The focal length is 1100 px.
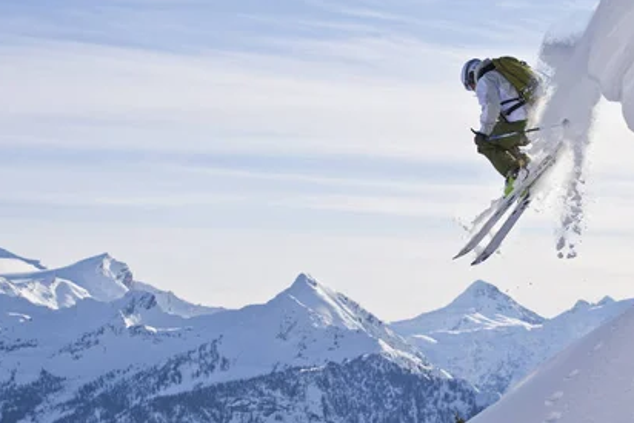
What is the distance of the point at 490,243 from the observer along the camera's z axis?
1628 centimetres

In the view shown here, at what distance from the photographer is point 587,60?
12330 millimetres

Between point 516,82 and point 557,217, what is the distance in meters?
1.96

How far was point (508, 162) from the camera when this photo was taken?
52.0 feet

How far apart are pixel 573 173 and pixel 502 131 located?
1.43 metres

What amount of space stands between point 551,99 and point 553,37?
0.94 metres

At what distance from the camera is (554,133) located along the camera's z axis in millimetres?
14490

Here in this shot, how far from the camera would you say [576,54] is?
1272 cm

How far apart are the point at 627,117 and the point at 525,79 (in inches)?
150

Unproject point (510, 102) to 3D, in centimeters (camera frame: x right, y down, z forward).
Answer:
(270, -153, 1536)

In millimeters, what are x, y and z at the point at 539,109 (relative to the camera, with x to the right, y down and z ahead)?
(3027, -1383, 14944)

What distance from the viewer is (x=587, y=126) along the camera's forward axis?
13631 millimetres

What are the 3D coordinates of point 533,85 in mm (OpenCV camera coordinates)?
(2925, -1707, 14859)

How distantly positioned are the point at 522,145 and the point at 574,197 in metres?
1.25

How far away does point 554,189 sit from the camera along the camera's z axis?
49.3 ft

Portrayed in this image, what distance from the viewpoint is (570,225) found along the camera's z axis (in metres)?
14.6

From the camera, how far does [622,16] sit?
1107 cm

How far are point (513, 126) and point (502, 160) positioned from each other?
65 cm
